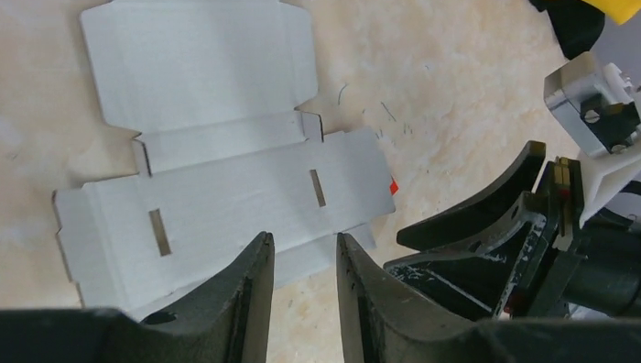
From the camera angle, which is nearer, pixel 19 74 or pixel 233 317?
pixel 233 317

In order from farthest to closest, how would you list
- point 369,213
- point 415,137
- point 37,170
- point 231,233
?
1. point 415,137
2. point 369,213
3. point 231,233
4. point 37,170

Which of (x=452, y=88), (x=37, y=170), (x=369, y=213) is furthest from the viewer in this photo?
(x=452, y=88)

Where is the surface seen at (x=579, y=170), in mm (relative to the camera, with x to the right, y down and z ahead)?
(137, -6, 215)

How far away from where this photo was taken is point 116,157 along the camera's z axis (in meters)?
0.237

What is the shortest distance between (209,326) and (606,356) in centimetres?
5.2

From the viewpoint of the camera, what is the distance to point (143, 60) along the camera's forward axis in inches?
9.50

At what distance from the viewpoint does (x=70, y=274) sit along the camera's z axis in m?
0.215

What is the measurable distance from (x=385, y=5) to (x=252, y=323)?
329 millimetres

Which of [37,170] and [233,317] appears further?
[37,170]

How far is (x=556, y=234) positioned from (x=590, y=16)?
43.0 centimetres

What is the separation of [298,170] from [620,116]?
0.201 metres

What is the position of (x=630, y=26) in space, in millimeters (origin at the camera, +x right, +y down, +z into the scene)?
(432, -216, 570)

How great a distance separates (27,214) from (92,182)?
0.121ft

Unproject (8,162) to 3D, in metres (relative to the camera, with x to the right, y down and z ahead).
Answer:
(-0.170, -0.010, 0.207)

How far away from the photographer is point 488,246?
8.77 inches

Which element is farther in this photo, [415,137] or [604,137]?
[415,137]

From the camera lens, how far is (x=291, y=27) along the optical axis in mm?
300

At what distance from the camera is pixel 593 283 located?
0.215m

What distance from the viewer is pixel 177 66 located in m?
0.253

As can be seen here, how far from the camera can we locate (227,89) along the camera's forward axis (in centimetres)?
27.4

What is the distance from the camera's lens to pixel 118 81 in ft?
0.767

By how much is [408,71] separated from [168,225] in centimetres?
25.4
